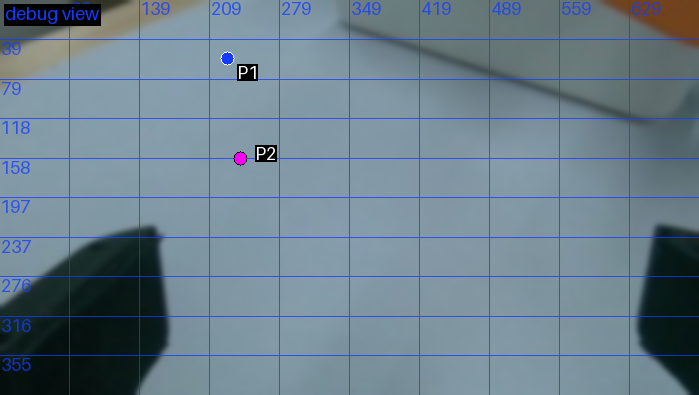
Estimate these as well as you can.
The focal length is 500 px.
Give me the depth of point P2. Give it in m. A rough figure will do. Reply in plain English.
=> Around 0.29 metres.
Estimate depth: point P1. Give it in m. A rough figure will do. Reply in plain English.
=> Maybe 0.38 metres.
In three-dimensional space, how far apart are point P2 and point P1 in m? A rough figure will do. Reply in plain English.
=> 0.12 metres
